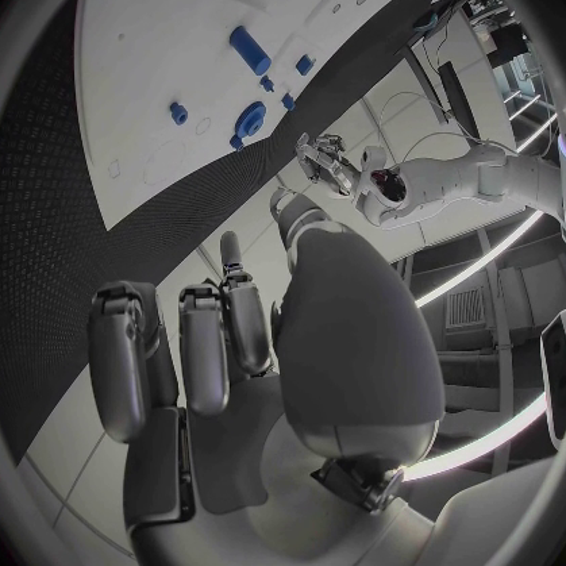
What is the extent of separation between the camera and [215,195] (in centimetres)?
48.3

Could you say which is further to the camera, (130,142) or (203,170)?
(203,170)

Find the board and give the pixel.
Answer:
[165,42]

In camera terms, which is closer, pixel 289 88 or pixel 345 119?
pixel 289 88

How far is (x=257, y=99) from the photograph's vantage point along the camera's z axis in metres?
0.226

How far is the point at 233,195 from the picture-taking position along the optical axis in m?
0.643

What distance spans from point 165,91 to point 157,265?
1.688 feet

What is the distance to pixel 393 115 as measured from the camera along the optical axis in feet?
3.242

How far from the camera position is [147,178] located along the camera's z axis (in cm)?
17.6

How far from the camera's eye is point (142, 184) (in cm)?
17.4

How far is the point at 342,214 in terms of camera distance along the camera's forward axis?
1.447m

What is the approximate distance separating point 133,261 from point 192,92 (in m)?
0.340

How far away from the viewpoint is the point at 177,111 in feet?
0.366

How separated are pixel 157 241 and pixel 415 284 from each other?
3.469m

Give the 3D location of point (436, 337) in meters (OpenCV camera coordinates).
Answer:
(2.473, 0.728, 2.291)

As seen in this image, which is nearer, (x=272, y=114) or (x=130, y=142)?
(x=130, y=142)

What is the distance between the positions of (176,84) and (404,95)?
1.527 m

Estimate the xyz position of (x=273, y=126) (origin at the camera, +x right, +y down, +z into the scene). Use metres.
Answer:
(-0.022, -0.304, 0.379)
